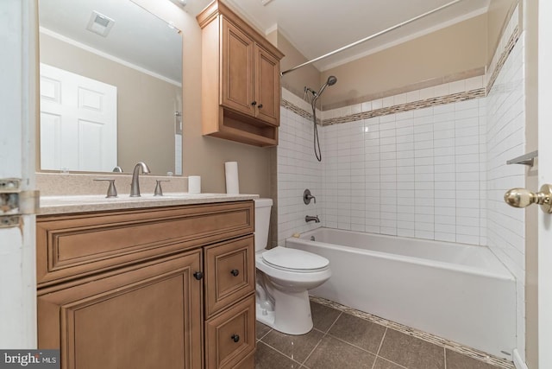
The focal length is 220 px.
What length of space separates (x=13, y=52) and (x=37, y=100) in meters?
0.90

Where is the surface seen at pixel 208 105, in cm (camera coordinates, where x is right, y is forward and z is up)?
(-47, 152, 54)

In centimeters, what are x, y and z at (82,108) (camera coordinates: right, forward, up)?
(-93, 106, 36)

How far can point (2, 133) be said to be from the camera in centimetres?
33

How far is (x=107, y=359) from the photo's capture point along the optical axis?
2.20 ft

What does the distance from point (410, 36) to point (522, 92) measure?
1.40m

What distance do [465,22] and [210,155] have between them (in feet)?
8.00

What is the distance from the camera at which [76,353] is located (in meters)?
0.62

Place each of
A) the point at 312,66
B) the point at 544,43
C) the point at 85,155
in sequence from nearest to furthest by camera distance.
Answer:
the point at 544,43 → the point at 85,155 → the point at 312,66

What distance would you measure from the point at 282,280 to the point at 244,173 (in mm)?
934

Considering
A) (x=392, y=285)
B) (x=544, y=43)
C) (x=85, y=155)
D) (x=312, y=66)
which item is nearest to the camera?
(x=544, y=43)

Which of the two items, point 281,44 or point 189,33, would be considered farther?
point 281,44

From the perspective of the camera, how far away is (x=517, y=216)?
47.2 inches

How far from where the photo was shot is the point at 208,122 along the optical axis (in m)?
1.53

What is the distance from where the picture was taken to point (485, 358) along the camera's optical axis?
125 centimetres

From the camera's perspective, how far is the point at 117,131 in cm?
119

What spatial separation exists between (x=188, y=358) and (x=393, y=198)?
85.0 inches

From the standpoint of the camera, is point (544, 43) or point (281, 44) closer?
point (544, 43)

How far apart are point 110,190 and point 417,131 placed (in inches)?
97.4

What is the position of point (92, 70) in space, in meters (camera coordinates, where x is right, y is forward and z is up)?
(-0.92, 1.11, 0.57)

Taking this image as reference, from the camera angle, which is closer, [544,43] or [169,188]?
[544,43]

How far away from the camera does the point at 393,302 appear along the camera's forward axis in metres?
1.57

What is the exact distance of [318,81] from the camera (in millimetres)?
2701
